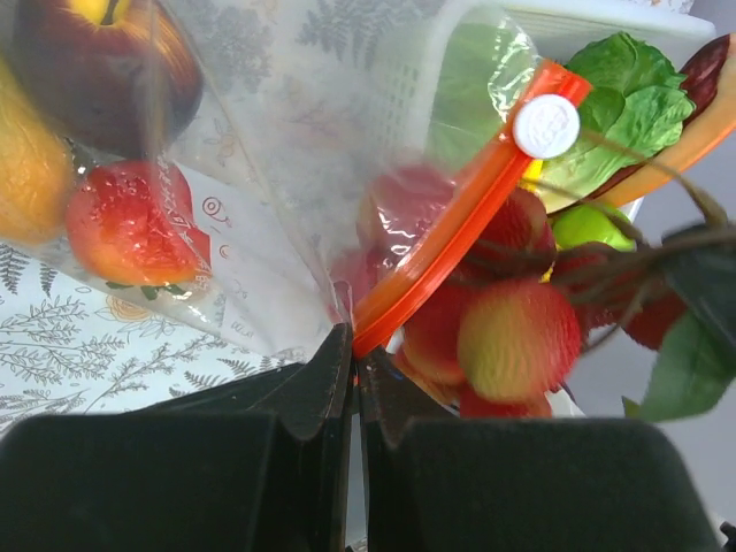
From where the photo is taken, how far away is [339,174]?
378 millimetres

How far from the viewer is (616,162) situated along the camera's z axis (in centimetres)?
40.0

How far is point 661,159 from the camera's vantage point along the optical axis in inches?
16.98

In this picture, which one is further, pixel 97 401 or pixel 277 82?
pixel 97 401

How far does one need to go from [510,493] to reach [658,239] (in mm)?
763

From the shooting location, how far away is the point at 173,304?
1.157 feet

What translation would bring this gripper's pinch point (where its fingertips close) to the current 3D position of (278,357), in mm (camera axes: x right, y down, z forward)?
(-79, 59, 301)

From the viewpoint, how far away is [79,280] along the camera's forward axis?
297 millimetres

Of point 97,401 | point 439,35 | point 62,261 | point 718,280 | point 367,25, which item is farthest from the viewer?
point 97,401

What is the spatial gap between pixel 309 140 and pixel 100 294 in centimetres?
18.8

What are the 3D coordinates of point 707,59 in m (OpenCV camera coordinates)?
(0.306, -0.194, 0.391)

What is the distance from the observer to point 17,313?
291mm

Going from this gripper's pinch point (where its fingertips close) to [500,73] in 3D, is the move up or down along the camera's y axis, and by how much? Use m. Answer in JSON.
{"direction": "up", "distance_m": 0.141}

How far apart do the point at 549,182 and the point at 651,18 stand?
0.461 ft

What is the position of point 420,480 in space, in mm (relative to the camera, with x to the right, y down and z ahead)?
(4, 14, 32)

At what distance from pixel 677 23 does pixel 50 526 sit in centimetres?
47.6

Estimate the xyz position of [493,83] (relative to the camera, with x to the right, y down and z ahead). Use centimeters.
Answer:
(8.1, -11.8, 26.8)

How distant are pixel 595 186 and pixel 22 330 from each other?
1.561ft

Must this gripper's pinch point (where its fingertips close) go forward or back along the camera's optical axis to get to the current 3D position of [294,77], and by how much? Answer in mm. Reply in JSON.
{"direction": "forward", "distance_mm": 164}

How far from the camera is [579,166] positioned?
1.312 ft

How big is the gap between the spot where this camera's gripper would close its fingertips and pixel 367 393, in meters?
0.059

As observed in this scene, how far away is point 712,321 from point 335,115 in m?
0.284

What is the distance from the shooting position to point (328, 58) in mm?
320

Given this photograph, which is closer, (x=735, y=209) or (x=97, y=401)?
(x=97, y=401)

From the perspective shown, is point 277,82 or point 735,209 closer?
point 277,82

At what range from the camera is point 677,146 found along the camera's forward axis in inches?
16.50

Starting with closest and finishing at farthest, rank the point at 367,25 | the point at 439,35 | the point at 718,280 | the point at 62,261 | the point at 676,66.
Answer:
the point at 718,280 < the point at 439,35 < the point at 62,261 < the point at 367,25 < the point at 676,66
